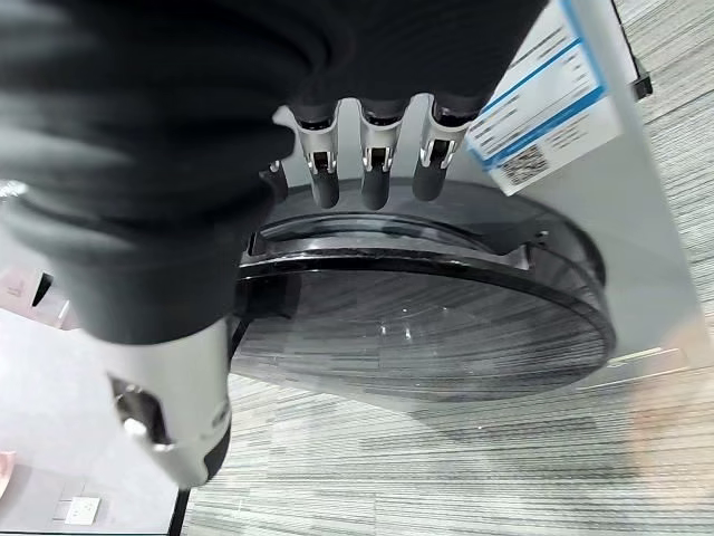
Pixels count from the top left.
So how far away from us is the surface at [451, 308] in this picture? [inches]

Looks like 10.7 in.

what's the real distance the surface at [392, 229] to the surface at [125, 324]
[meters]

Approximately 0.204 m.

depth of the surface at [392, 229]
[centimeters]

It's 25.0 cm away.

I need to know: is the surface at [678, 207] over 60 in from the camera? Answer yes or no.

no

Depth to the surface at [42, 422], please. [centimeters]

Close to 113.7 cm.

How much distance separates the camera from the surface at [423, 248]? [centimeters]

24.0 cm or so.

